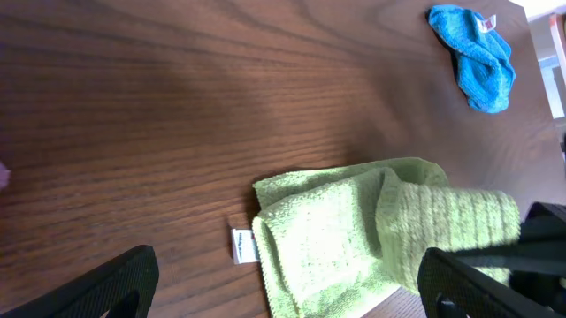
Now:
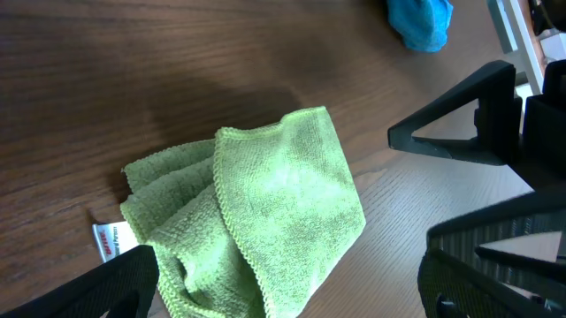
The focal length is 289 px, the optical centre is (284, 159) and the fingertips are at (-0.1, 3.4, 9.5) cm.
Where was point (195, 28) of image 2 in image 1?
[313, 72]
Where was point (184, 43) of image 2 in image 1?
[304, 83]
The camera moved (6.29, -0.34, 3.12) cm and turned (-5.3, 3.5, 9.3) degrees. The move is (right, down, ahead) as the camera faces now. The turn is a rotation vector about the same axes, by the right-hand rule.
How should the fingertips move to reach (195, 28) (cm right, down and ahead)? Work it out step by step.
Same point in image 1: (313, 72)
Lens distortion: small
Corrected for the turn = (313, 72) rotated by (5.3, -3.5, -9.3) degrees = (279, 40)
Disparity in x = 279 - 195 = 84 px
Pixels from centre = 279 - 284 = -5 px
Depth = (focal length * move right - pixels from centre * move ahead) / disparity = (289 * 6.29 - (-5) * 3.12) / 84 = (1817.81 - (-15.6)) / 84 = 1833.41 / 84 = 21.8 cm
Right of the camera = (x - centre x) * depth / focal length = (195 - 284) * 21.8 / 289 = -6.7 cm
Down from the camera = (y - centre y) * depth / focal length = (28 - 159) * 21.8 / 289 = -9.9 cm
From the fingertips = (right, down, depth) - fingertips = (-6.7, -9.9, 21.8) - (-0.1, 3.4, 9.5) = (-6.6, -13.3, 12.3) cm
If I closed now, would that point be between the fingertips? no
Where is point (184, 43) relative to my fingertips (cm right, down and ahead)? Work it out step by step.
Same point in image 1: (304, 83)
Lens distortion: small
Corrected for the turn = (304, 83) rotated by (5.3, -3.5, -9.3) degrees = (272, 53)
Disparity in x = 272 - 184 = 88 px
Pixels from centre = 272 - 284 = -12 px
Depth = (focal length * move right - pixels from centre * move ahead) / disparity = (289 * 6.29 - (-12) * 3.12) / 88 = (1817.81 - (-37.44)) / 88 = 1855.25 / 88 = 21.1 cm
Right of the camera: about -7.4 cm
Down from the camera: about -8.6 cm
From the fingertips = (right, down, depth) - fingertips = (-7.4, -8.6, 21.1) - (-0.1, 3.4, 9.5) = (-7.3, -12.0, 11.6) cm
If I closed now, would that point be between the fingertips? no
